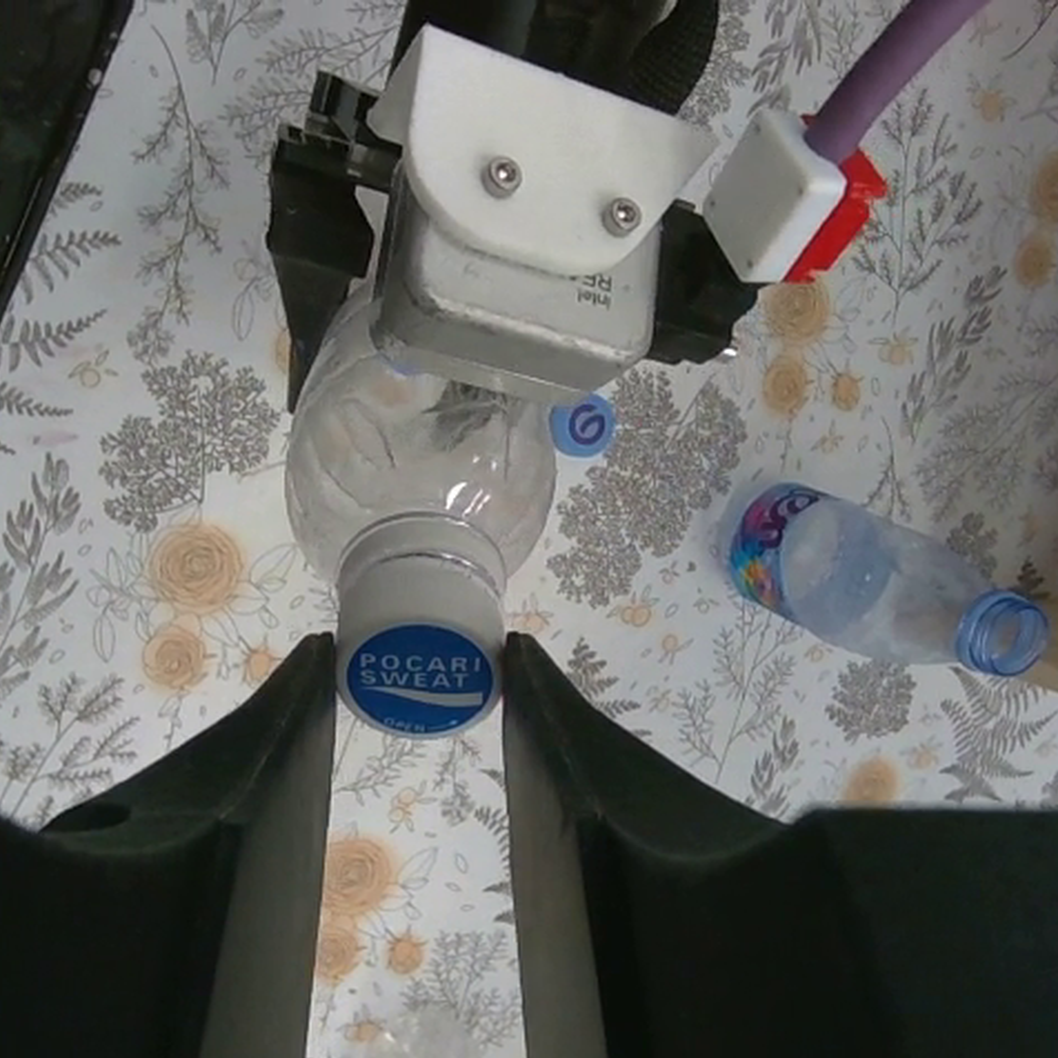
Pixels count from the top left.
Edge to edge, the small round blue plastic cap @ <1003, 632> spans 2.9 cm.
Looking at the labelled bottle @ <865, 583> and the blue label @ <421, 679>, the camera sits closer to the blue label.
